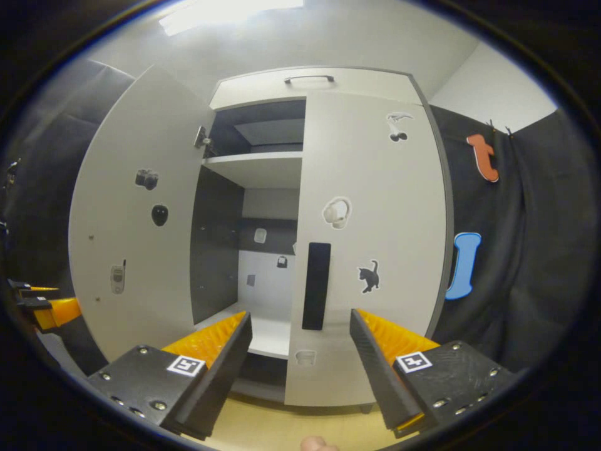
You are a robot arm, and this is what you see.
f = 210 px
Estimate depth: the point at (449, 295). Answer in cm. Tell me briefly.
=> About 62.7cm from the camera.
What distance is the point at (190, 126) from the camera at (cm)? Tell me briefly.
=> It's roughly 32.0cm from the lens.
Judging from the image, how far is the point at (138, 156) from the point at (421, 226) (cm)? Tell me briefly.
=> They're about 47.8cm apart.
